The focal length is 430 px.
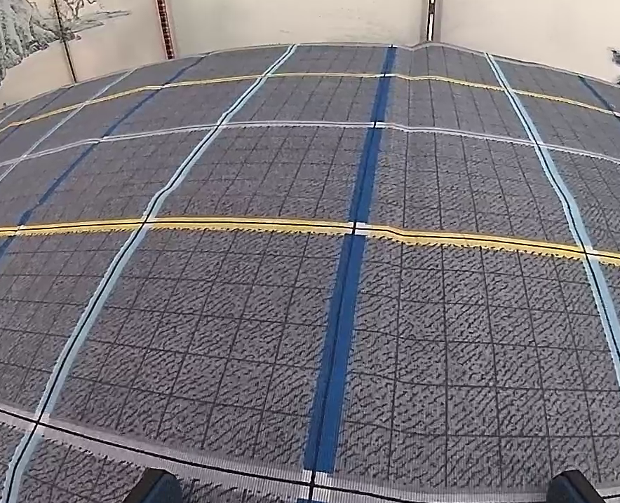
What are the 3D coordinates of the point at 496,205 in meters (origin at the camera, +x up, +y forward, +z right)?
(0.025, 0.191, 0.087)

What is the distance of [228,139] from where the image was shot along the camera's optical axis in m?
0.27

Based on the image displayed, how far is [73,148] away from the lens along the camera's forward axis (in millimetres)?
308

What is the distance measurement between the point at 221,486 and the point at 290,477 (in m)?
0.02

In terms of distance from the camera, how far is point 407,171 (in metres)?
0.22

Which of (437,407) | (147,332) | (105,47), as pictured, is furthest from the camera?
(105,47)

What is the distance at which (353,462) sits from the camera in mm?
107

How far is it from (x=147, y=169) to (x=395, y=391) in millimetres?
203

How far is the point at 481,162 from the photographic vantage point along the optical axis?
0.22m

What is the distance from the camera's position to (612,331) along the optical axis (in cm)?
13.1

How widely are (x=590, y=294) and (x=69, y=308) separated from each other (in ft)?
0.71

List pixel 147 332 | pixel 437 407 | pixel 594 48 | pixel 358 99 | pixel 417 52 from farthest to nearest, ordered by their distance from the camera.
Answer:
pixel 594 48, pixel 417 52, pixel 358 99, pixel 147 332, pixel 437 407

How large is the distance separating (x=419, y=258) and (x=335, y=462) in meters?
0.09

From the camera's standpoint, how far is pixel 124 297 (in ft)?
0.55

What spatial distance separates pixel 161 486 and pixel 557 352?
131 millimetres

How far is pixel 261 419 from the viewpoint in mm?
120

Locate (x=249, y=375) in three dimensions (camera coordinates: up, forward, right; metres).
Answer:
(-0.039, 0.133, -0.020)

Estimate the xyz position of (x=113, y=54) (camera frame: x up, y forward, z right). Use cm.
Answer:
(50.0, 89.8, -48.0)

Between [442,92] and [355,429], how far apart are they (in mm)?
277

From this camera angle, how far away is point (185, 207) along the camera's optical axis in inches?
8.32

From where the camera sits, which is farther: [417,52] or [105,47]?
[105,47]

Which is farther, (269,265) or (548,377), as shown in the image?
(269,265)

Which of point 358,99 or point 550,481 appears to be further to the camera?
point 358,99
